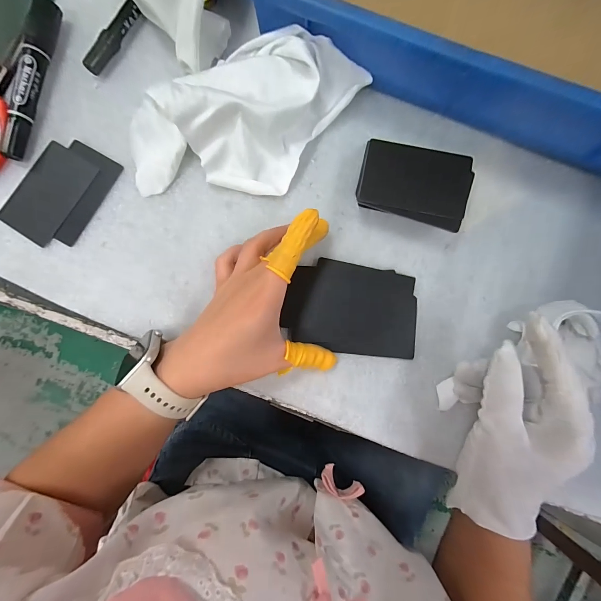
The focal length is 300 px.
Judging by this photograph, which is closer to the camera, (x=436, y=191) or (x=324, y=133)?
(x=436, y=191)

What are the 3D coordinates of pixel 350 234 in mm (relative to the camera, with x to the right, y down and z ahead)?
(45, -59, 268)

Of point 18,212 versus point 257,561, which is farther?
point 18,212

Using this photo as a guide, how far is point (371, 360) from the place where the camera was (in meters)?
0.258

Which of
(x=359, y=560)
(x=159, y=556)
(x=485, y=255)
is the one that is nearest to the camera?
(x=159, y=556)

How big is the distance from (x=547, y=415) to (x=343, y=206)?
0.210 m

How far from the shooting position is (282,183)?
264mm

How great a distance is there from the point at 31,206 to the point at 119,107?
118mm

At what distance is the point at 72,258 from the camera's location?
0.264 meters

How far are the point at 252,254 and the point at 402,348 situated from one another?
0.148 meters

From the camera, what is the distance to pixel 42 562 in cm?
16.9

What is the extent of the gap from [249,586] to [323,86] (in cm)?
35.4

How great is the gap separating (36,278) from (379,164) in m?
0.307

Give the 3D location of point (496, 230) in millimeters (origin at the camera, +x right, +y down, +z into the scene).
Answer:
(174, -63, 269)

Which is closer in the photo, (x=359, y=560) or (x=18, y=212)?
(x=359, y=560)

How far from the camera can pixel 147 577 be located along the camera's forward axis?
0.499 ft

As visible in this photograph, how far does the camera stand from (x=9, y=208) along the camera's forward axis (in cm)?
26.6

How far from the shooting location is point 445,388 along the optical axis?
0.815ft

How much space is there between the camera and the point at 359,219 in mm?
269

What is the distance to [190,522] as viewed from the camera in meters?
0.200

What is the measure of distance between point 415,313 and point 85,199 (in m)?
0.306

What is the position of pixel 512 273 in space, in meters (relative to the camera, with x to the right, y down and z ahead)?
(0.185, -0.024, 0.264)

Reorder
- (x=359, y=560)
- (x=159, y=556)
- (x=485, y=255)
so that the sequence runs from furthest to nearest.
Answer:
(x=485, y=255), (x=359, y=560), (x=159, y=556)
